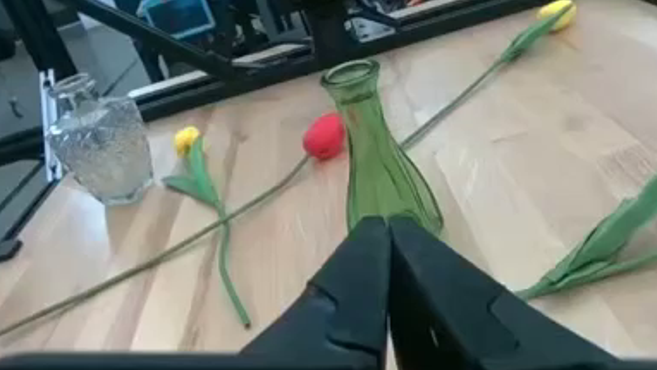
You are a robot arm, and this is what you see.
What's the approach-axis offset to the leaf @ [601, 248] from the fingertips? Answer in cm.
16.7 cm

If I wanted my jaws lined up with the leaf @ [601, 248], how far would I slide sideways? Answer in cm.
Right by 13.3 cm

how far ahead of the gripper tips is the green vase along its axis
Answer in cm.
21.5 cm

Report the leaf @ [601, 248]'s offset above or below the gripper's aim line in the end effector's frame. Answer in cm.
Down by 10.6 cm

